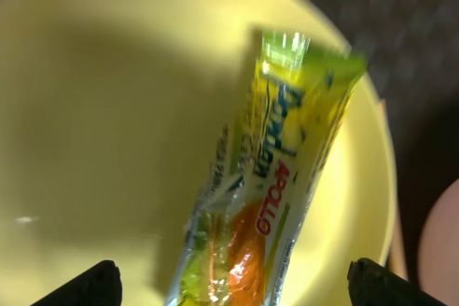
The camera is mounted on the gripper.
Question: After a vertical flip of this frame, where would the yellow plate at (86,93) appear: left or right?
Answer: Left

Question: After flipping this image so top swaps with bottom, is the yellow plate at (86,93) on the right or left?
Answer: Left

